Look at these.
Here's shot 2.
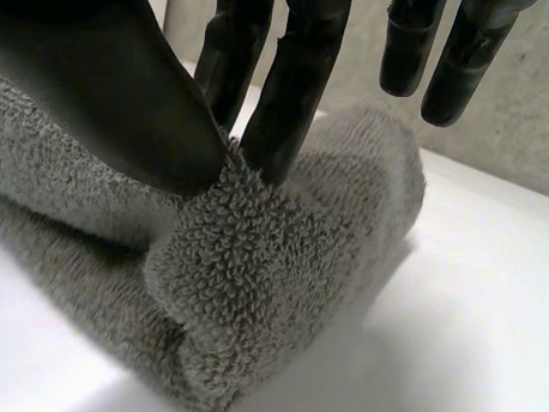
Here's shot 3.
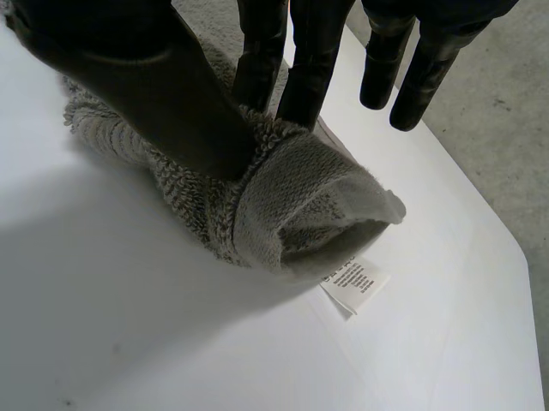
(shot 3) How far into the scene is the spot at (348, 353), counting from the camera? 0.188 meters
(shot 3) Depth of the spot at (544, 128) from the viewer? 0.527 meters
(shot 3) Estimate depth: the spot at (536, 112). 0.527 meters
